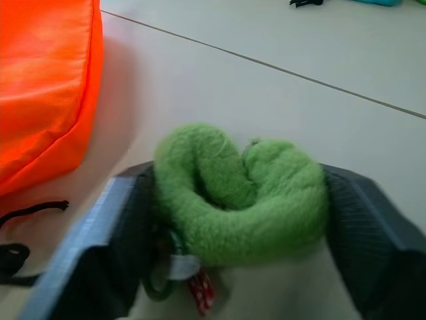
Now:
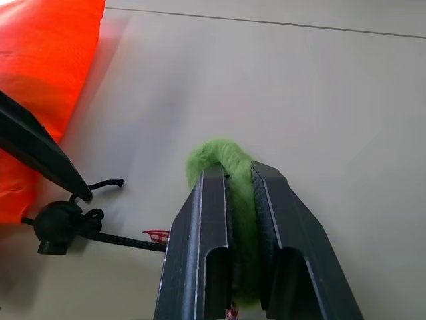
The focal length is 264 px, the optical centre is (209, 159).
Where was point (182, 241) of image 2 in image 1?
on the gripper
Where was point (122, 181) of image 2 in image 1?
moved
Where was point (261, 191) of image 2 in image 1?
on the gripper
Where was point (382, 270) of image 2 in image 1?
out of view
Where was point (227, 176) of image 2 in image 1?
on the gripper
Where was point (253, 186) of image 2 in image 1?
on the gripper
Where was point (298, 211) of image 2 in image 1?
on the gripper
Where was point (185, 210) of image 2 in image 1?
on the gripper
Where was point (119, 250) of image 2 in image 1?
out of view
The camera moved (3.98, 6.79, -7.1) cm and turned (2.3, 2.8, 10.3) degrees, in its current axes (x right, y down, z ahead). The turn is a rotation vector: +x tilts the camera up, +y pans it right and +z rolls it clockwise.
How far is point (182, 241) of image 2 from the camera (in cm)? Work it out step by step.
Match in image 1: it moves with the camera, so can't triangulate
Estimated depth ~ 6.1 cm
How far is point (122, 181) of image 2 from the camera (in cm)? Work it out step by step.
Match in image 1: it moved, so can't triangulate
Estimated depth ~ 12.8 cm
